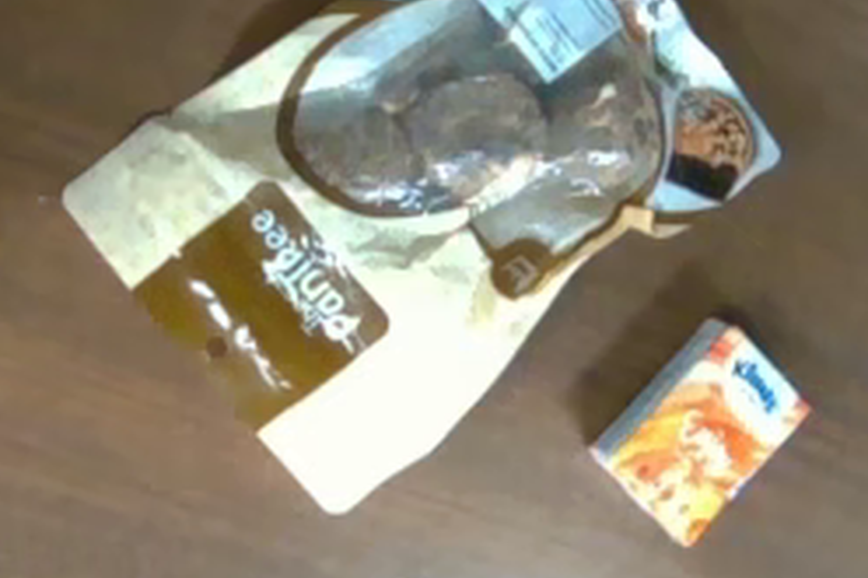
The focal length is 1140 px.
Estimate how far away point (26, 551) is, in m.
0.42
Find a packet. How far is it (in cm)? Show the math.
Pixel: (348, 222)
Endpoints: (197, 352), (675, 4)
Apparent span = sqrt((675 - 197)^2 + (352 - 4)^2) = 591 px
Real span: about 22.2 cm
Depth = focal length * real span / apparent span = 1140 * 22.2 / 591 = 42.8 cm
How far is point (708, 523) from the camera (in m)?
0.48
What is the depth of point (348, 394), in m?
0.41
